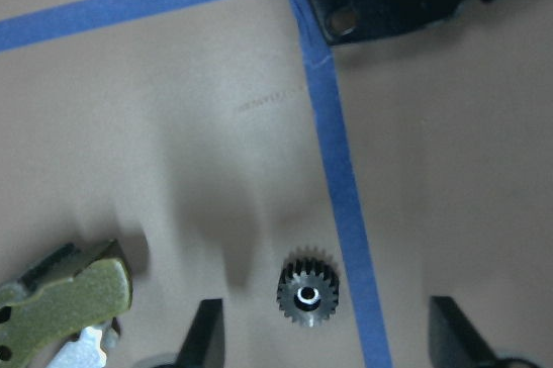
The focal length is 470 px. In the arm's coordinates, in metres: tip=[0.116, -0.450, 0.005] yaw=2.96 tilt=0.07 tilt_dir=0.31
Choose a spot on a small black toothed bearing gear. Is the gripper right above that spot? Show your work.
Small black toothed bearing gear: at (307, 289)
Where the gripper would land: (325, 316)
Error right in the picture ≈ -0.006 m
Error up in the picture ≈ 0.007 m
Picture right, in the arm's axes = (cos(yaw), sin(yaw)) = (cos(2.96), sin(2.96)) = (-0.984, 0.181)
Picture up, in the arm's axes = (-sin(yaw), cos(yaw)) = (-0.181, -0.984)
Move = error right × picture right + error up × picture up = -0.006 × (-0.984, 0.181) + 0.007 × (-0.181, -0.984) = (0.005, -0.008) m
New position = tip + move = (0.116, -0.450) + (0.005, -0.008) = (0.121, -0.458) m
Length of the move = √(0.005² + (-0.008)²) = 0.009 m
Lined up (within 0.02 m)? 0.009 < 0.02, so yes
